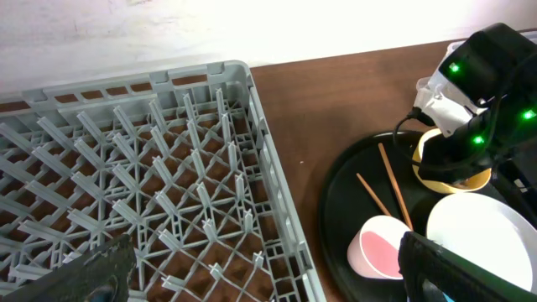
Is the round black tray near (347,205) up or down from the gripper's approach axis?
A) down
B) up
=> A) down
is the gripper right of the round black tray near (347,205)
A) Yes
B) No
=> B) No
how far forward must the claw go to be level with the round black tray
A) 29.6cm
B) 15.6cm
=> A) 29.6cm
